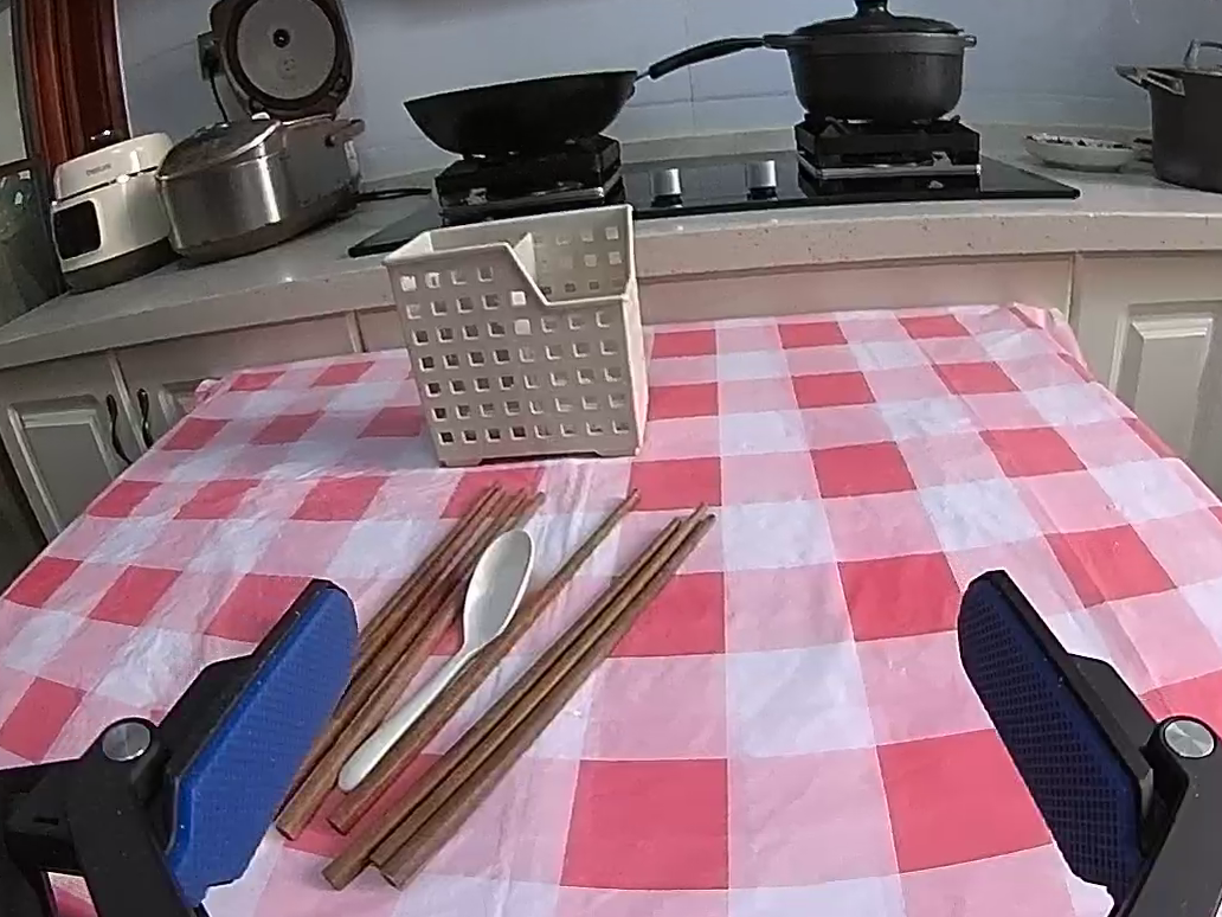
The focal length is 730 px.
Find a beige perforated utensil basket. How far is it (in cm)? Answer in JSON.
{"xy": [520, 319], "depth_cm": 43.5}
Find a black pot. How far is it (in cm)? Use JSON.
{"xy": [868, 66], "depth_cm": 76.9}
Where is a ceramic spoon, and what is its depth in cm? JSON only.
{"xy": [500, 575], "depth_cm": 34.3}
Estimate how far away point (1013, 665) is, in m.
0.089
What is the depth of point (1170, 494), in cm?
34.9
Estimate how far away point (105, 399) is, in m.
0.771
